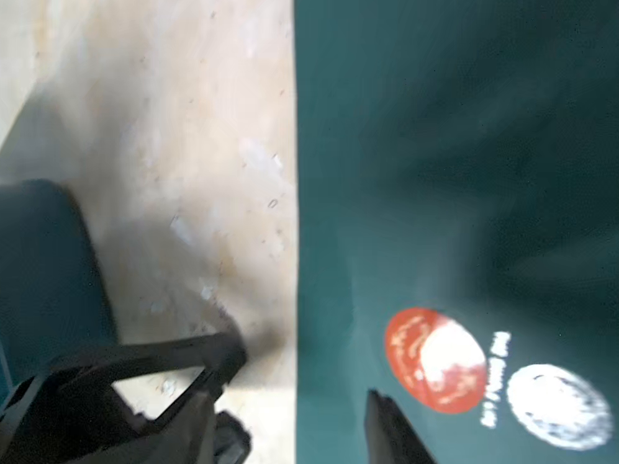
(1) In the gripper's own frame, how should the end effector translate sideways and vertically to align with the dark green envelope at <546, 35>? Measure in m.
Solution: right: 0.059 m; up: 0.074 m
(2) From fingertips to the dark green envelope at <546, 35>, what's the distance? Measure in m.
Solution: 0.101 m
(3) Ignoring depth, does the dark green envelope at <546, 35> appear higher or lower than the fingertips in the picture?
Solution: higher
